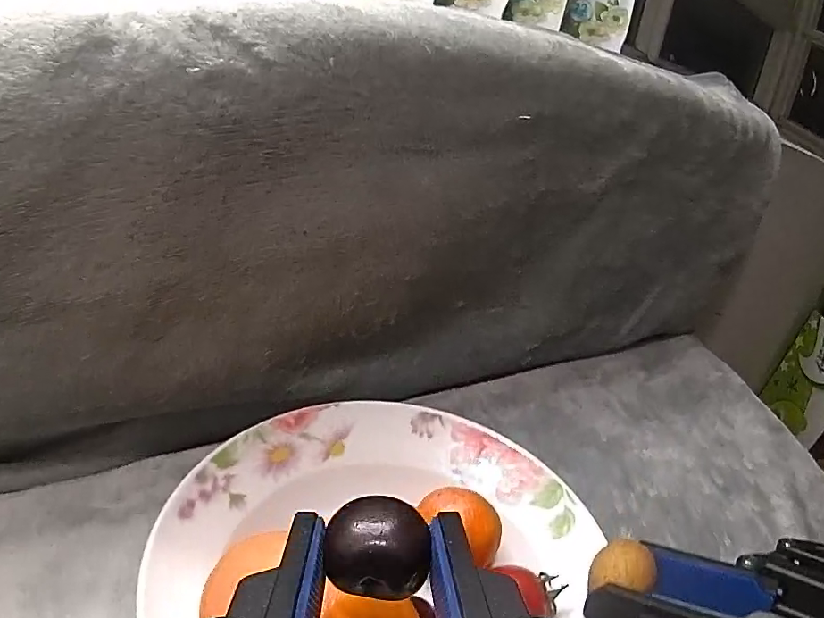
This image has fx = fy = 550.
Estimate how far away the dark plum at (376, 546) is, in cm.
11.9
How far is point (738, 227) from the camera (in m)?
0.330
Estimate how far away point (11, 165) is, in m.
0.130
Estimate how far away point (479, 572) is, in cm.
9.8
